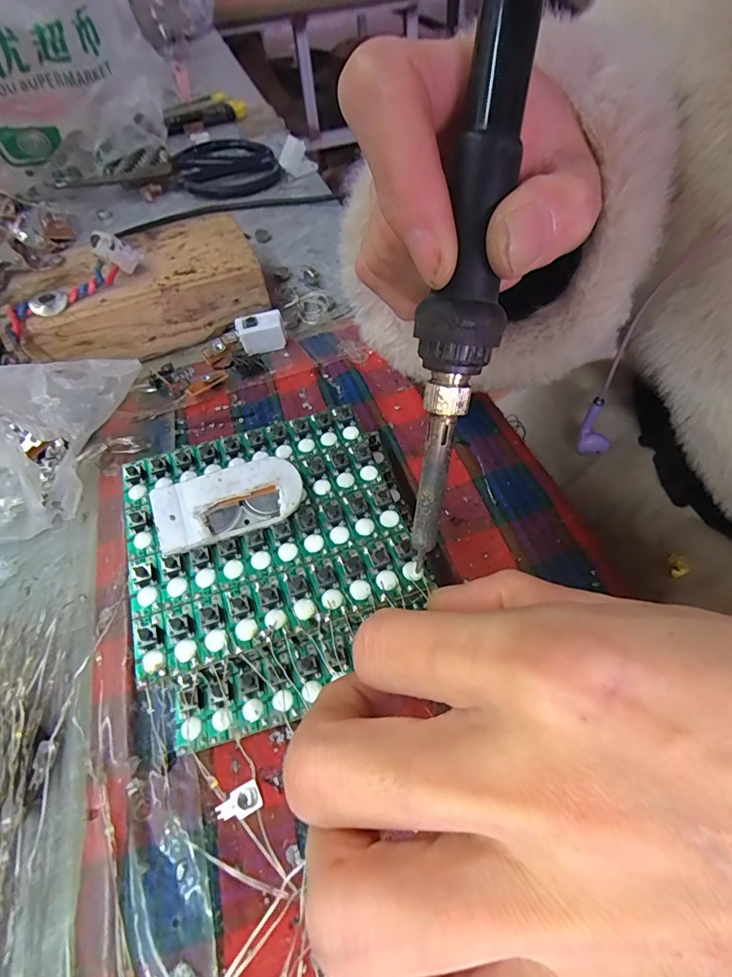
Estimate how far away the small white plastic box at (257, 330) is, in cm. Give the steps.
Edges: (238, 339), (284, 328)
Actual size ≈ 2.8 cm
Size in the image = √((284 - 238)² + (339 - 328)²) = 47 px
Focal length ≈ 460 px
Depth = focal length · actual size / size in the image = 460 · 2.8 / 47 = 27.4 cm
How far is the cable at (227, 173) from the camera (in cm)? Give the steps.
Edges: (171, 174), (279, 162)
Actual size ≈ 10.5 cm
Size in the image = √((279 - 171)² + (174 - 162)²) = 109 px
Depth = focal length · actual size / size in the image = 460 · 10.5 / 109 = 44.3 cm
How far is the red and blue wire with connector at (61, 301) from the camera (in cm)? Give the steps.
Edges: (8, 333), (139, 251)
Actual size ≈ 8.4 cm
Size in the image = √((139 - 8)² + (333 - 251)²) = 155 px
Depth = focal length · actual size / size in the image = 460 · 8.4 / 155 = 24.9 cm
